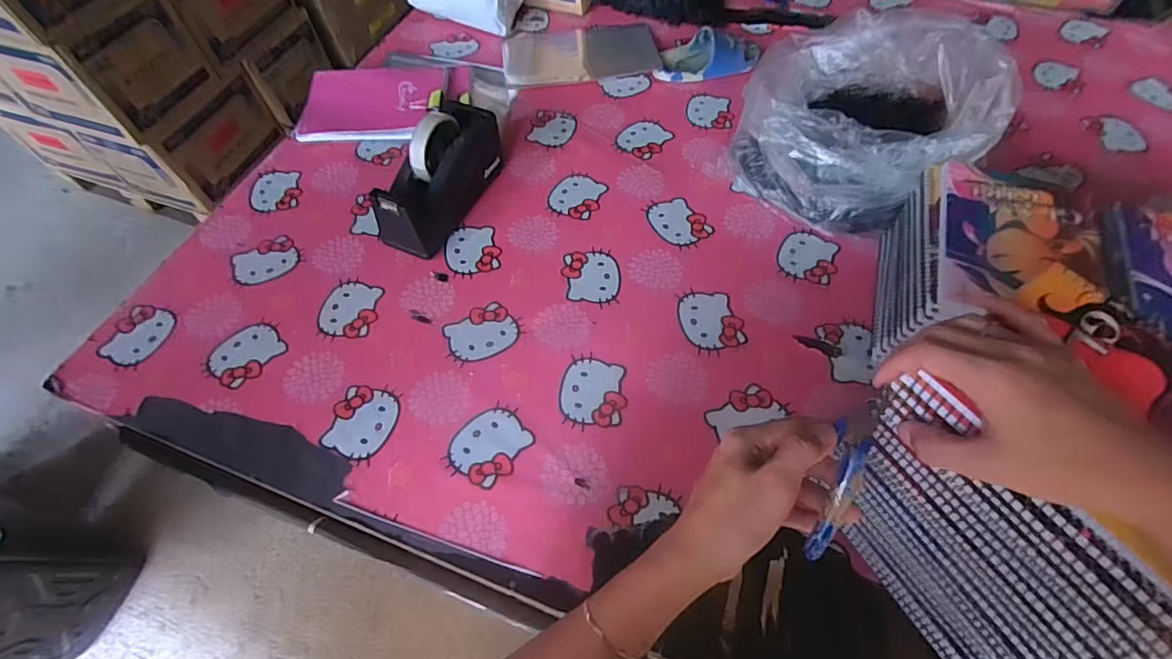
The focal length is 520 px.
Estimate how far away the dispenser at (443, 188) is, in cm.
68.7
